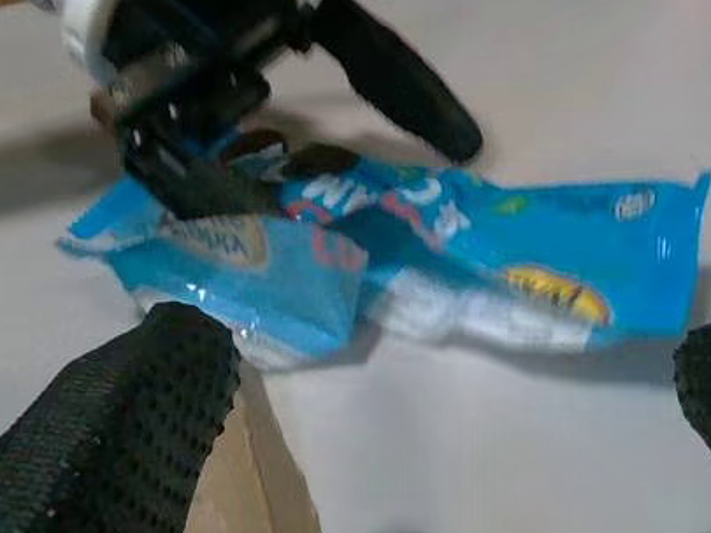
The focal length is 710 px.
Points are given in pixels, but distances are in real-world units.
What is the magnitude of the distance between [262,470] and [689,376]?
102 millimetres

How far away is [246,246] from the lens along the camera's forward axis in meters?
0.209

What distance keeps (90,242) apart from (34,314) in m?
0.030

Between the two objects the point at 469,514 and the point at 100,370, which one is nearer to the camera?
the point at 100,370

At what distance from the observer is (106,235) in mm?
247

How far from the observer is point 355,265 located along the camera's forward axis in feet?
0.666

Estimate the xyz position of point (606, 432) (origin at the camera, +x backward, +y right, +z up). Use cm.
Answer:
(-17.2, 6.2, -4.1)

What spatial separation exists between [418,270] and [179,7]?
4.18 inches

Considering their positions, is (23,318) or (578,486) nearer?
(578,486)

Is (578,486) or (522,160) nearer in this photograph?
(578,486)

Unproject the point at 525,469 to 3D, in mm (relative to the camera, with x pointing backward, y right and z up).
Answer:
(-168, 41, -49)

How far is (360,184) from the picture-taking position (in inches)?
9.85

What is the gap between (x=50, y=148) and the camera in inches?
12.41

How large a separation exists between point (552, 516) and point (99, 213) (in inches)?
7.11

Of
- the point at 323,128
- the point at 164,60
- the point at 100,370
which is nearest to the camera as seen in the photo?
the point at 100,370

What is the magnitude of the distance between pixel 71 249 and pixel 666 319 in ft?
0.624

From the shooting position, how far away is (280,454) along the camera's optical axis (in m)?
0.170

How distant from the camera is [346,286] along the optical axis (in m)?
0.202

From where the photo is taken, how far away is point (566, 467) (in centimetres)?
16.7

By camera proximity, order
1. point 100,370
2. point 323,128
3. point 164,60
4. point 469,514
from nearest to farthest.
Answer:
point 100,370
point 469,514
point 164,60
point 323,128

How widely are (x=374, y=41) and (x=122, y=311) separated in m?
0.121

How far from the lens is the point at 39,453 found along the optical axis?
6.7 cm

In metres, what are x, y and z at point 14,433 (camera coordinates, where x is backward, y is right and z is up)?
(-0.070, -0.032, -0.016)
